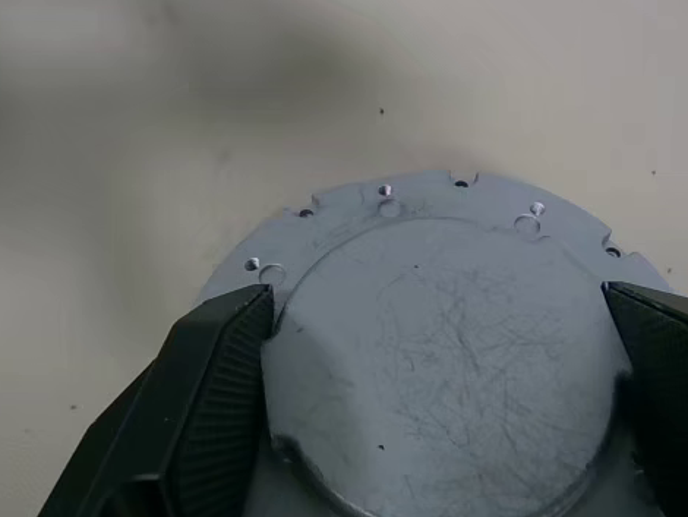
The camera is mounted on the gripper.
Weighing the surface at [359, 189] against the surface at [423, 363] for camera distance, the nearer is the surface at [423, 363].
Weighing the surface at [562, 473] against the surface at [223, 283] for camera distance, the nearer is the surface at [562, 473].
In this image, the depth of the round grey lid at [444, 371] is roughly 8.6 centimeters.
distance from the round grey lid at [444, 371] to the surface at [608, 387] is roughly 2.4 centimeters
